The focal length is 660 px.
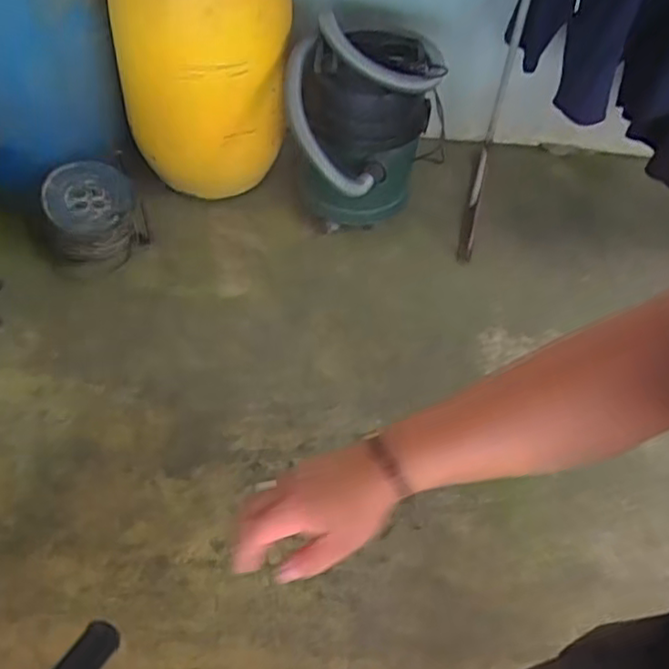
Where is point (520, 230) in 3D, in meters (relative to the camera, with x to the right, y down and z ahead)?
(0.572, -0.319, 2.057)

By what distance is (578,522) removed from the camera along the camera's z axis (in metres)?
1.523

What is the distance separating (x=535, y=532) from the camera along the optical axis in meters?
1.505

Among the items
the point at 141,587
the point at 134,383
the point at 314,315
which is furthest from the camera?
the point at 314,315

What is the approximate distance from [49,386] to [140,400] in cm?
24.3

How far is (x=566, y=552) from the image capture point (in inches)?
58.20

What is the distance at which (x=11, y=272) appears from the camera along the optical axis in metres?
1.697

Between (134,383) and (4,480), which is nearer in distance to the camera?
(4,480)

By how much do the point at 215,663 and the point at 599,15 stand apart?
64.14 inches

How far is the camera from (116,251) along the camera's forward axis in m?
1.806

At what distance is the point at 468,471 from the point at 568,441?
7.8 centimetres

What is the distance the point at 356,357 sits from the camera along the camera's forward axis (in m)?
1.770

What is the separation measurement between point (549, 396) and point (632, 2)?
1.339 meters

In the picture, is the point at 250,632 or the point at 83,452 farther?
the point at 83,452

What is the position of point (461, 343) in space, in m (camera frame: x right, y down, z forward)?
(0.359, 0.026, 1.874)

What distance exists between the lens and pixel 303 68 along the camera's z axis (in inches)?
68.24

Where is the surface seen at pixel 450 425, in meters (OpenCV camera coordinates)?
(0.091, 0.072, 0.524)

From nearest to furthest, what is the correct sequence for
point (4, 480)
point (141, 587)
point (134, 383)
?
1. point (141, 587)
2. point (4, 480)
3. point (134, 383)

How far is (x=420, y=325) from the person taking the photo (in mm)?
1867

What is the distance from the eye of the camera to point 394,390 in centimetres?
169.9

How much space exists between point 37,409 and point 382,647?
3.086 feet

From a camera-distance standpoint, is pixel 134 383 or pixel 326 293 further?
pixel 326 293

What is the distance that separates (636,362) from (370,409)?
47.44 inches
